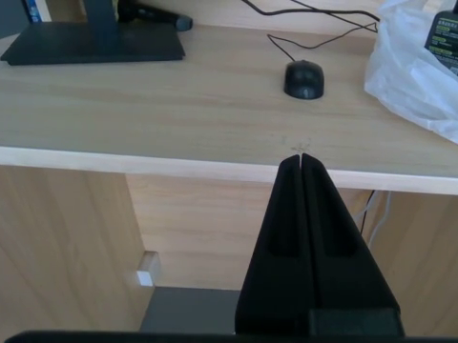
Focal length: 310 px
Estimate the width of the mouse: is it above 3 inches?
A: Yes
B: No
B: No
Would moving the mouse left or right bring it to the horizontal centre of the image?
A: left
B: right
A: left
